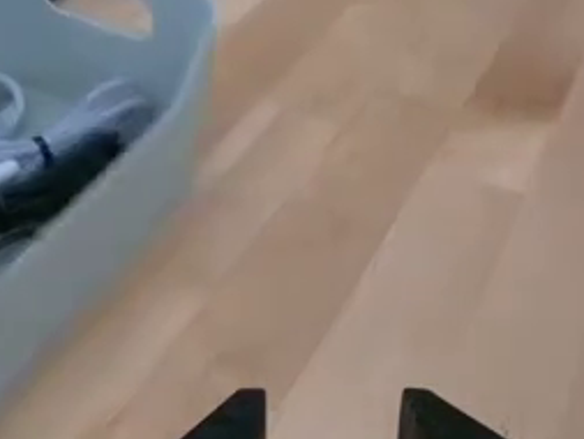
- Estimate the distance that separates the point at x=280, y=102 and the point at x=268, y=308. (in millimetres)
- 153 millimetres
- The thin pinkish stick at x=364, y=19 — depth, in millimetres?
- Not found
